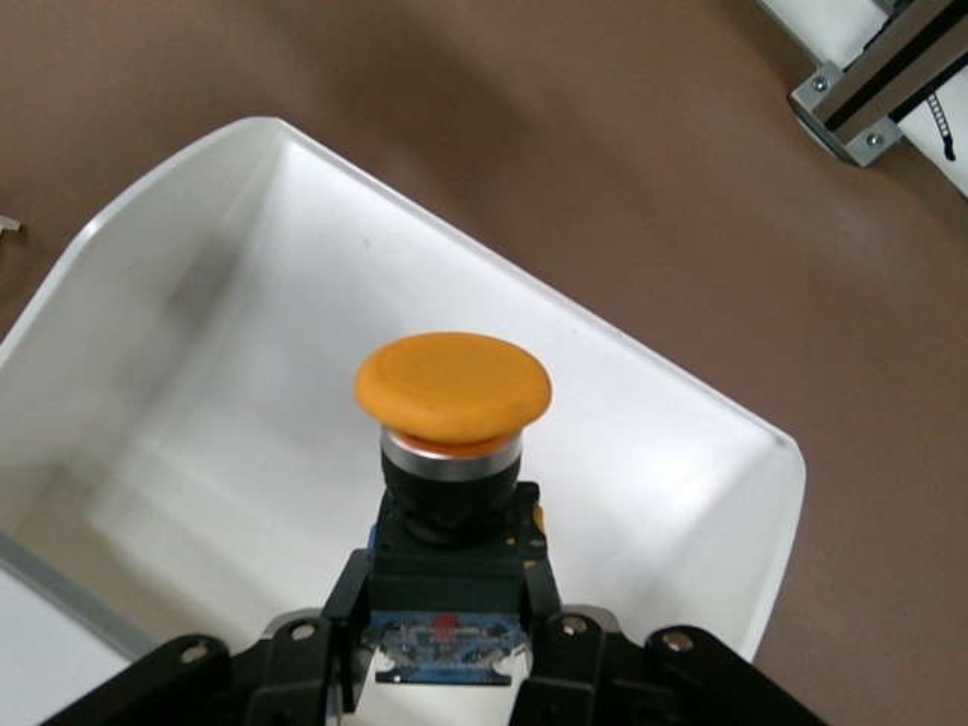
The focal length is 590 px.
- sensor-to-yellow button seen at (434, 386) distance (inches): 4
